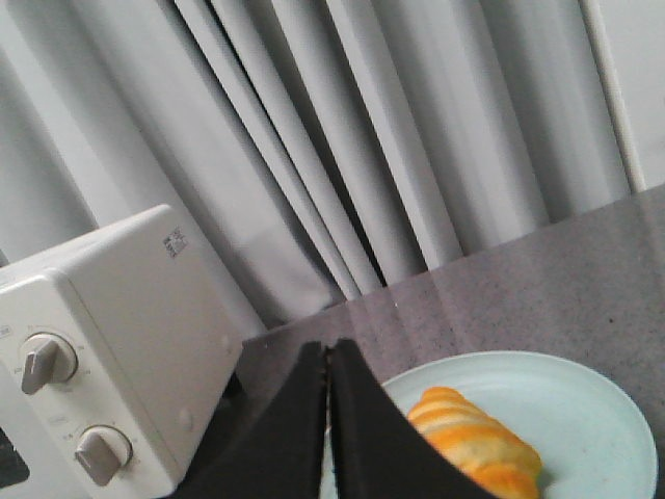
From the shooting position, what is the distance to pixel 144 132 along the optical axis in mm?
626

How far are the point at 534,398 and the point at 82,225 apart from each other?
567mm

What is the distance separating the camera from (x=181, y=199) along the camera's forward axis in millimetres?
650

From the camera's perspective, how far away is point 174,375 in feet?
1.317

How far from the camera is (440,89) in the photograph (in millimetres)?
609

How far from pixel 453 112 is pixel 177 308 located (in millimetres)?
390

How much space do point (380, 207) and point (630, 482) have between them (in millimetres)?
423

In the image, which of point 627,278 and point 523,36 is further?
point 523,36

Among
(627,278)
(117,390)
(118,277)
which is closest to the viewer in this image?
(117,390)

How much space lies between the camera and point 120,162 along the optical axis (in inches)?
23.76

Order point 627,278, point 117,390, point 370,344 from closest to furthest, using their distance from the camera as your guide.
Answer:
point 117,390 → point 627,278 → point 370,344

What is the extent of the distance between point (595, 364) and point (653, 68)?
404mm

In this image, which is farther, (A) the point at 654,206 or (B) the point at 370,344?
(A) the point at 654,206

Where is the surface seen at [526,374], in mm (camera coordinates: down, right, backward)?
(94, 135, -353)

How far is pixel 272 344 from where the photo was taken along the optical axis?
0.610 m

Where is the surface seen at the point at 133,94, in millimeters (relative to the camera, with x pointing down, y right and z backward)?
(-170, -232, -611)

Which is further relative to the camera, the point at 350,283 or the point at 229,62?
the point at 350,283

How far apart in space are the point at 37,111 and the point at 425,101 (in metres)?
0.452

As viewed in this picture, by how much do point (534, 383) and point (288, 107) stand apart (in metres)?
0.406

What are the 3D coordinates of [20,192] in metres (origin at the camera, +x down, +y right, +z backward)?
(-0.054, -0.377, -0.631)

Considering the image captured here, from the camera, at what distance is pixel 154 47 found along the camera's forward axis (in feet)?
1.940

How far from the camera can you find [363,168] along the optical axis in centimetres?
62.3

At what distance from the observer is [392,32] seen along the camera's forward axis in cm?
59.3
